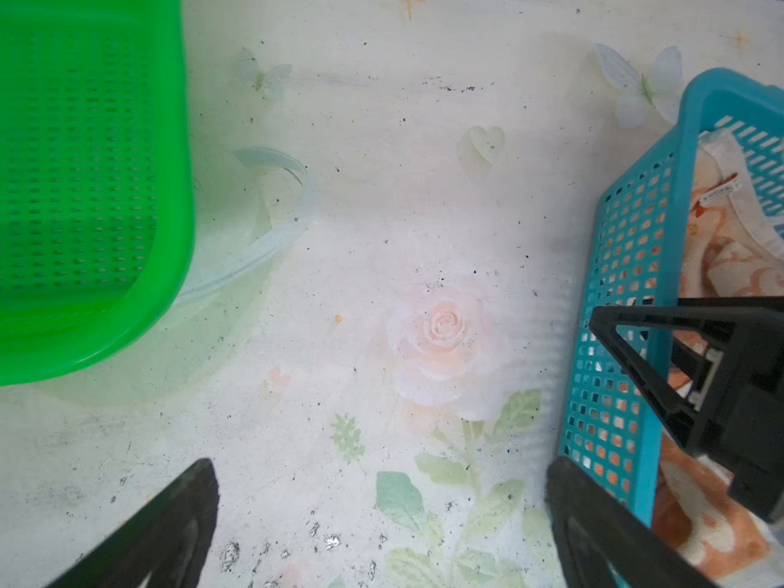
| tool tip to the pale butterfly at (x=268, y=81) | 28 cm. |
| distance from fingertips to the green basket at (x=55, y=194) | 28 cm. |
